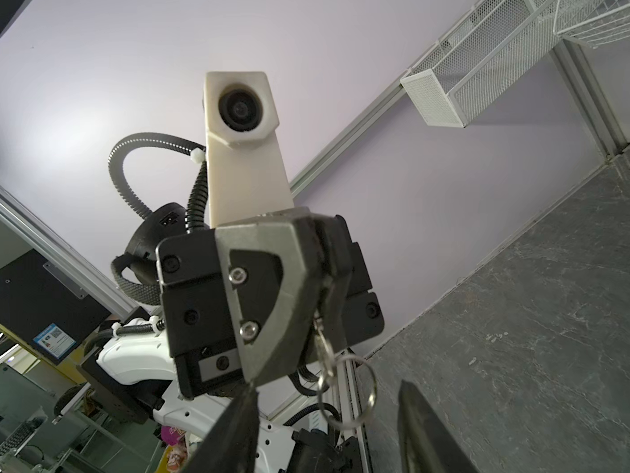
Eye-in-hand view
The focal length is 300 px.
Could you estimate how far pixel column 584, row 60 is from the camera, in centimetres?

The z-distance from the camera to pixel column 584, row 60 is 55.2 cm.

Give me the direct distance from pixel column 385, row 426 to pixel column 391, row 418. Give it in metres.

Measured in 3D, the distance from pixel column 385, row 426 to pixel column 391, row 418 is 0.015 m.

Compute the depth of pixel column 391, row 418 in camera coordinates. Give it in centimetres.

Pixel column 391, row 418 is at a depth of 53.9 cm.

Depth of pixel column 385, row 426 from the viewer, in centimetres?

Seen from the camera, pixel column 385, row 426 lies at a depth of 53.5 cm.

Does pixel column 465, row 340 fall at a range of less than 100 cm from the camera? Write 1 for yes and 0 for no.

1

